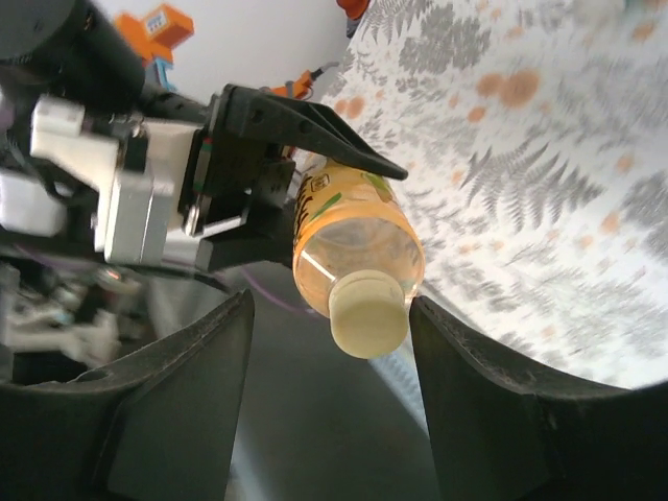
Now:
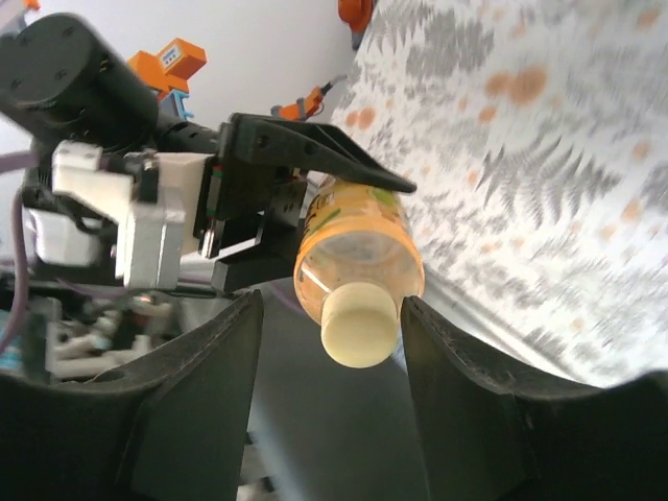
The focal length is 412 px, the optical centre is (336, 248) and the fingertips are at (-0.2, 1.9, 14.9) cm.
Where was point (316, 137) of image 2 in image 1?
[311, 116]
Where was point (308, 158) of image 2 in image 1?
[301, 136]
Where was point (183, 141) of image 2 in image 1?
[169, 112]
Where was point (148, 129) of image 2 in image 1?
[132, 97]
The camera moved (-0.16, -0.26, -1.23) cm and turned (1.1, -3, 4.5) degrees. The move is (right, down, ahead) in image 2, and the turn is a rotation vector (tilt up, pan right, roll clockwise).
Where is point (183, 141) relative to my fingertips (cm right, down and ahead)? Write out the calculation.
In image 1: (169, 112)
Lens distortion: small
With the camera's turn undone = (169, 112) rotated by (-1.1, 3, -4.5) degrees = (185, 136)
Shift in y = 136 - 141 = -5 px, too small to triangulate
Estimated depth ~ 26.6 cm
Right of the camera = (x - centre x) * depth / focal length = (183 - 336) * 26.6 / 412 = -9.9 cm
Down from the camera = (y - centre y) * depth / focal length = (141 - 248) * 26.6 / 412 = -6.9 cm
Offset = (right, down, depth) - fingertips = (-9.9, -6.9, 26.6) - (-0.2, 1.9, 14.9) = (-9.7, -8.8, 11.7) cm
If I closed now, would that point be between the fingertips? no
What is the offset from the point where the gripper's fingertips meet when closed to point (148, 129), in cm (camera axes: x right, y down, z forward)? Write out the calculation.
In image 1: (132, 97)
Lens distortion: small
With the camera's turn undone = (132, 97) rotated by (-1.1, 3, -4.5) degrees = (149, 125)
Shift in y = 125 - 129 = -4 px, too small to triangulate
Estimated depth ~ 25.7 cm
Right of the camera = (x - centre x) * depth / focal length = (148 - 336) * 25.7 / 412 = -11.7 cm
Down from the camera = (y - centre y) * depth / focal length = (129 - 248) * 25.7 / 412 = -7.4 cm
Offset = (right, down, depth) - fingertips = (-11.7, -7.4, 25.7) - (-0.2, 1.9, 14.9) = (-11.5, -9.3, 10.8) cm
If I closed now, would that point be between the fingertips? no
